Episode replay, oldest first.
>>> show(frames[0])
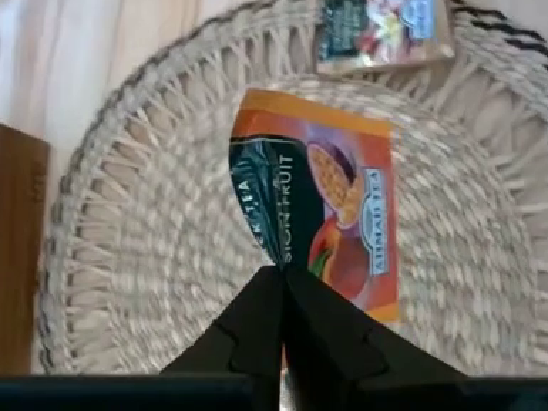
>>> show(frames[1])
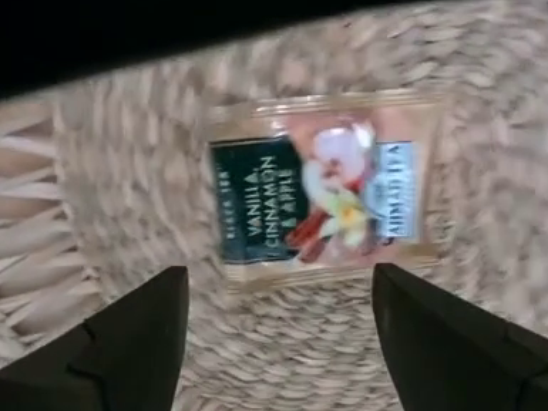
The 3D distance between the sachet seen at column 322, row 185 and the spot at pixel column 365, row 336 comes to 0.070 m.
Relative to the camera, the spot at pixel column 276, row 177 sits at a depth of 0.158 m.
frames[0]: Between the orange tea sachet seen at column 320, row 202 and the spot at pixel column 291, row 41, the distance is 0.201 m.
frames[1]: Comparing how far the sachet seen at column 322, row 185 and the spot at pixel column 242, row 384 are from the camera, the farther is the spot at pixel column 242, row 384.
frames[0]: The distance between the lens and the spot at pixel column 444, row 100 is 0.258 m.
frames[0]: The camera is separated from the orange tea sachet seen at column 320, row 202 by 0.121 m.
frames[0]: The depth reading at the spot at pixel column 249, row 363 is 0.062 m.
